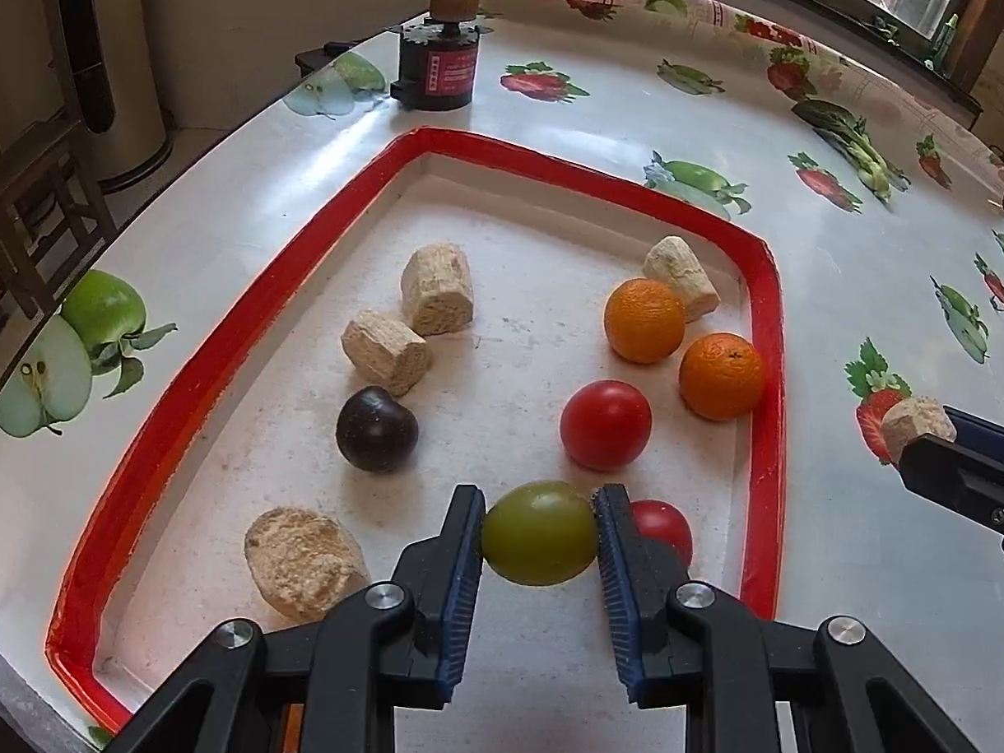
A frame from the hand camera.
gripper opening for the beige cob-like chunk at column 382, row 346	2.2 centimetres
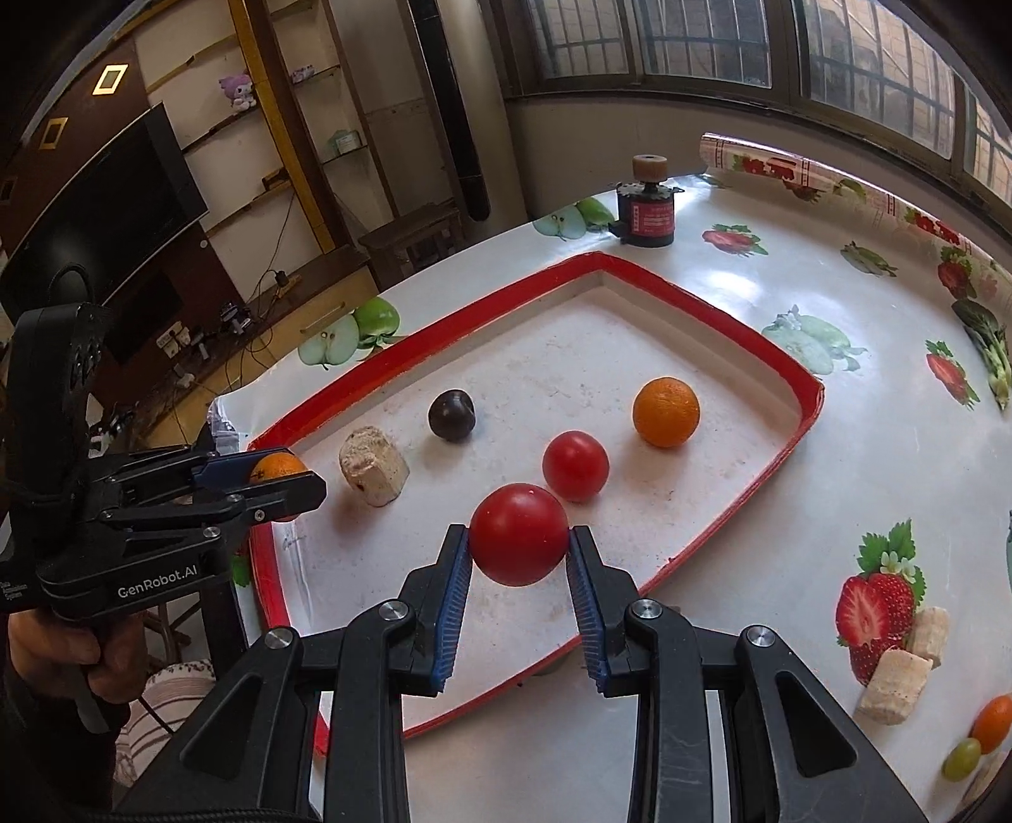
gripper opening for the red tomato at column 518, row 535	3.1 centimetres
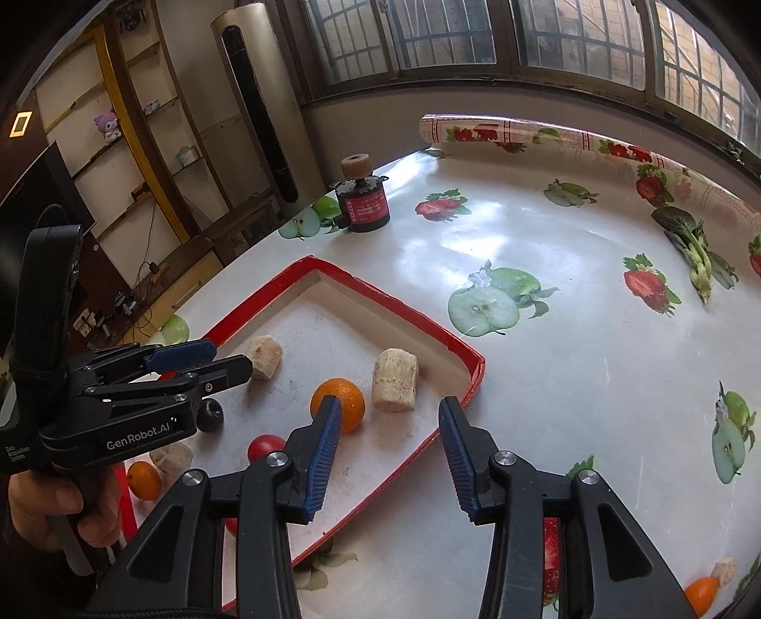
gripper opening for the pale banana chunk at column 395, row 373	2.6 centimetres
